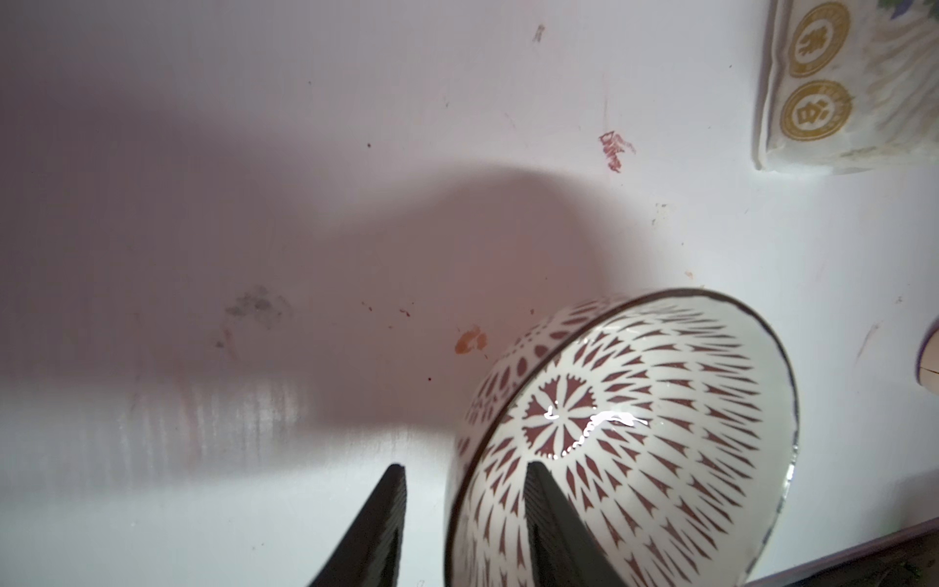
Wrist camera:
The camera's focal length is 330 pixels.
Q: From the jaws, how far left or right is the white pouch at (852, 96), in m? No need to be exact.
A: 0.15 metres right
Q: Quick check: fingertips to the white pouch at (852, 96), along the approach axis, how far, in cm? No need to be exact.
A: 8 centimetres
